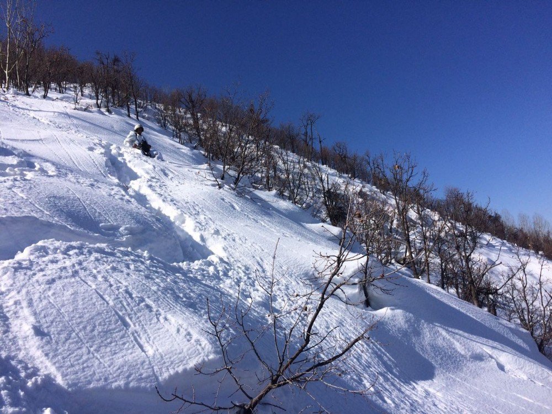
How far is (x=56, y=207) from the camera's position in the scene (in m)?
4.53

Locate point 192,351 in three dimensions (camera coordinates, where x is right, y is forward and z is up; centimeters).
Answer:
(-86, 276, -149)

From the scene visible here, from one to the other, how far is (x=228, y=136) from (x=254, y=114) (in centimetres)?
142

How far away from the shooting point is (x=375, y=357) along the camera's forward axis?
4473 millimetres

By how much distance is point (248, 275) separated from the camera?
17.0 ft

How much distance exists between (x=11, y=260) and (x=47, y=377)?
5.70ft

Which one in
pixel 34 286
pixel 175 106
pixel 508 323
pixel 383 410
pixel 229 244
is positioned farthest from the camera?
pixel 175 106

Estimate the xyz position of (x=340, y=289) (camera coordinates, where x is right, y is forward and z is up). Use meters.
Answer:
(1.38, 5.75, -1.77)

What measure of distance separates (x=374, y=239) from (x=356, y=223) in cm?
122

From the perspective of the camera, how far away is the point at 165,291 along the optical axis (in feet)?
11.8

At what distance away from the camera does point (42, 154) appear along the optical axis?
267 inches

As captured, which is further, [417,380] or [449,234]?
[449,234]

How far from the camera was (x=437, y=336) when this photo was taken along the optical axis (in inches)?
224

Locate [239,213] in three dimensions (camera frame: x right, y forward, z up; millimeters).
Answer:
(-1120, 8164, -194)

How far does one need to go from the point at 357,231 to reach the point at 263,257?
380 cm

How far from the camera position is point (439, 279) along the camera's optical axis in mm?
17828

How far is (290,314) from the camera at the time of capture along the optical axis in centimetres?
443

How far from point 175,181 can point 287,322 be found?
6.20 metres

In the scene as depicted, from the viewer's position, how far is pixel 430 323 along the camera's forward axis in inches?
234

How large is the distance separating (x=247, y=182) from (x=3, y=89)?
13.5 m

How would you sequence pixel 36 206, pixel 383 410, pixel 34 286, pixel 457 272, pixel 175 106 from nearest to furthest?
pixel 34 286, pixel 383 410, pixel 36 206, pixel 457 272, pixel 175 106

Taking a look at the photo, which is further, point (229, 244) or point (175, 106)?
point (175, 106)

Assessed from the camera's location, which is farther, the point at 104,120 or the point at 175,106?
the point at 175,106
